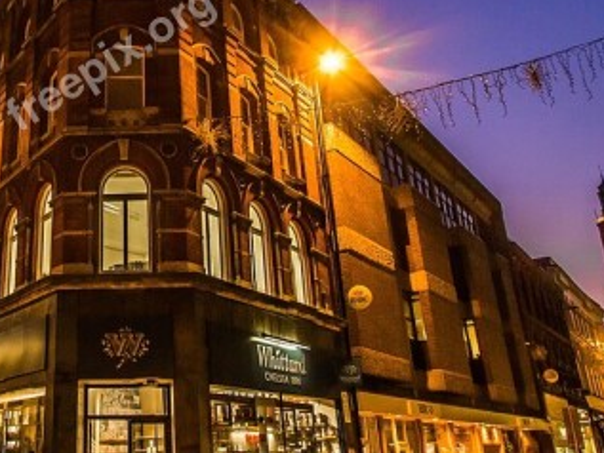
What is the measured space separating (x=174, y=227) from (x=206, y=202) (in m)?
1.43

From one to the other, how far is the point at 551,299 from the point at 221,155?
35.2 m

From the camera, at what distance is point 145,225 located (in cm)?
1498

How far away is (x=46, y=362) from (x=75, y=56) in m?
7.21

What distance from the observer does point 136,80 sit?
52.1 ft

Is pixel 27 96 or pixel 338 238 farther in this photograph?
pixel 338 238

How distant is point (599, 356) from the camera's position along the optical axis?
192 feet

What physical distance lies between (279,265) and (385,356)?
6780mm

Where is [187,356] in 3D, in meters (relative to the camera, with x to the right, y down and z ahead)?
(-2.37, 2.55, 13.99)

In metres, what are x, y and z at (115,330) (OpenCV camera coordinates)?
(-3.82, 2.08, 13.80)

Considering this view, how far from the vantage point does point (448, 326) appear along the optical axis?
28.6m

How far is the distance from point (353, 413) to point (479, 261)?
15071 mm

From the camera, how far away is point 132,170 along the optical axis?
1523 centimetres

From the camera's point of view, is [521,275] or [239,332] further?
[521,275]

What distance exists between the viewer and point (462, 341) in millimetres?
29955

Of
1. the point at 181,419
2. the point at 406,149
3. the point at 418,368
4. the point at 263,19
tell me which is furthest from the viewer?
the point at 406,149

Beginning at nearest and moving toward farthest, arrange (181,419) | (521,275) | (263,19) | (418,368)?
(181,419), (263,19), (418,368), (521,275)

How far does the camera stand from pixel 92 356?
13.6 meters

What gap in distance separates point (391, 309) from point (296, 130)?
7.45 metres

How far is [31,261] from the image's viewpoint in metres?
15.5

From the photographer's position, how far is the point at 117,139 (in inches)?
596

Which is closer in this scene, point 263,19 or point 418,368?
point 263,19

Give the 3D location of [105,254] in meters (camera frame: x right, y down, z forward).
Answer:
(-4.35, 0.61, 14.74)
